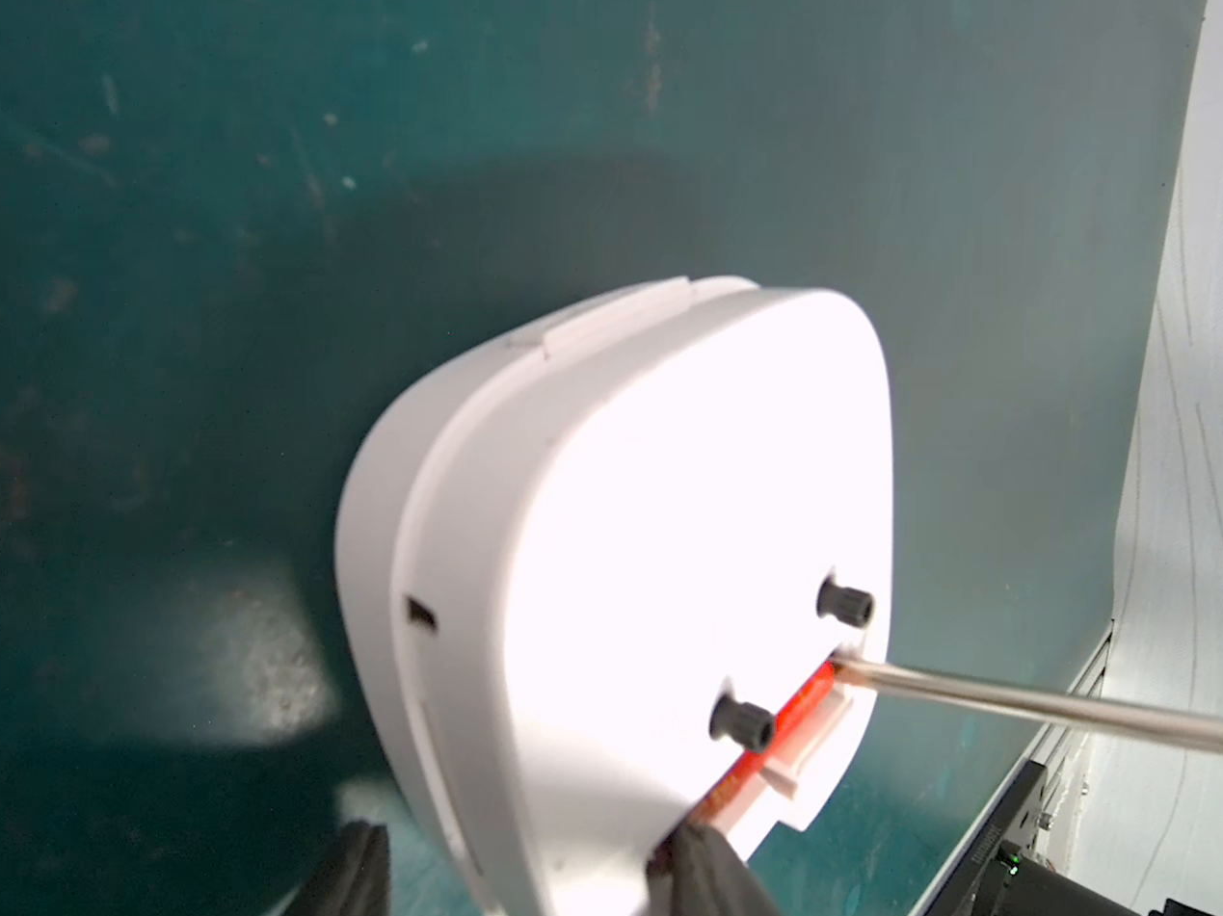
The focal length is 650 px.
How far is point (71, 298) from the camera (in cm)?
6.7
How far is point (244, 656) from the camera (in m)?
0.08
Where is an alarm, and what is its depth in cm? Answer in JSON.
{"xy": [616, 587], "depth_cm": 7.2}
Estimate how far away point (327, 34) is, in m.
0.08
